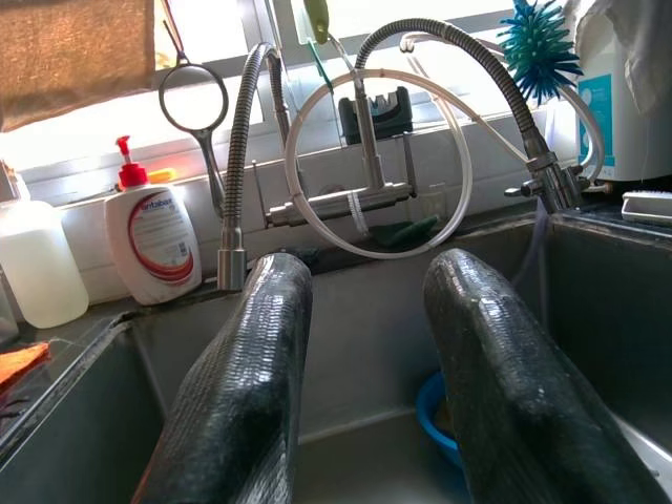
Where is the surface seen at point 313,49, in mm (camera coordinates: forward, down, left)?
(456, -222, 29)

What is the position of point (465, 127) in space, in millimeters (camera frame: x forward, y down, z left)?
(549, -164, -167)

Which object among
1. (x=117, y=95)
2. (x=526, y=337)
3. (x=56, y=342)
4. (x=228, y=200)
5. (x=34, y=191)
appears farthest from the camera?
(x=34, y=191)

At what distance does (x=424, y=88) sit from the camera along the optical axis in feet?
1.575

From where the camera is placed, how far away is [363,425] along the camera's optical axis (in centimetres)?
54.8

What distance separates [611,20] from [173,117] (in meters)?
0.498

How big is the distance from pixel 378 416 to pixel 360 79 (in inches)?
16.76

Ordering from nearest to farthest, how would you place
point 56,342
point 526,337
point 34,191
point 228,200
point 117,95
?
1. point 526,337
2. point 228,200
3. point 56,342
4. point 117,95
5. point 34,191

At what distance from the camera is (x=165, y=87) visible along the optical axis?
495 millimetres

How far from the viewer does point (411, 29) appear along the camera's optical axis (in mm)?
422

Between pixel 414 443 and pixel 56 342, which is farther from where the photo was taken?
pixel 414 443

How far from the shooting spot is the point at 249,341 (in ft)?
0.210

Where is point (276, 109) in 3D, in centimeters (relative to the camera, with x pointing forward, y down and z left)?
(48.1, -16.4, 7.3)

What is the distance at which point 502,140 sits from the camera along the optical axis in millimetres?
491

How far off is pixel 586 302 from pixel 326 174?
350mm

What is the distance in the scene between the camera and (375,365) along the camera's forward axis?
0.540m

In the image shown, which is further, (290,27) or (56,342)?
(290,27)

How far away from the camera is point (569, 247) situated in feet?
1.599

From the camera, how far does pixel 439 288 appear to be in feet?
0.302

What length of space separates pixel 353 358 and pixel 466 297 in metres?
0.473

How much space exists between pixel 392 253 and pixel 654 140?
1.002ft

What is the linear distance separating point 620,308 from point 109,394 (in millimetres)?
522
